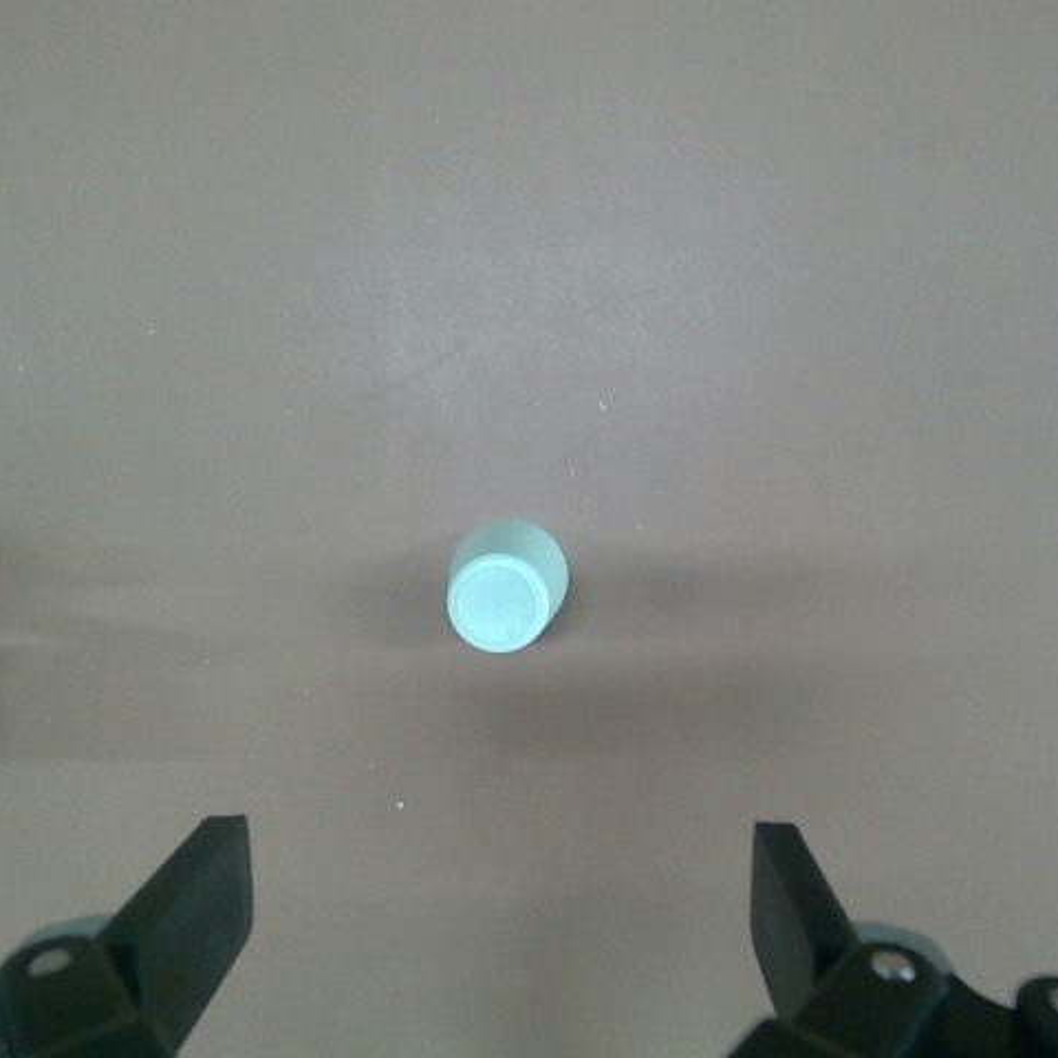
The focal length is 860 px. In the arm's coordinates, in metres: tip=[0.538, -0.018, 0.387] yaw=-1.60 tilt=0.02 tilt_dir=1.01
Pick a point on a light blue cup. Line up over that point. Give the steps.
Light blue cup: at (510, 567)
Where the gripper would land: (554, 572)
Offset right in the picture ~ -0.023 m
Offset up in the picture ~ 0.009 m
Picture right, in the arm's axes = (cos(yaw), sin(yaw)) = (cos(-1.60), sin(-1.60)) = (-0.029, -1.000)
Picture up, in the arm's axes = (-sin(yaw), cos(yaw)) = (1.000, -0.029)
Move = offset right * picture right + offset up * picture up = -0.023 * (-0.029, -1.000) + 0.009 * (1.000, -0.029) = (0.010, 0.023) m
Goal = tip + move = (0.538, -0.018) + (0.010, 0.023) = (0.548, 0.005) m
Length of the move = sqrt(0.010**2 + 0.023**2) = 0.025 m
Already lined up (within 0.02 m)? 0.025 >= 0.02, so no
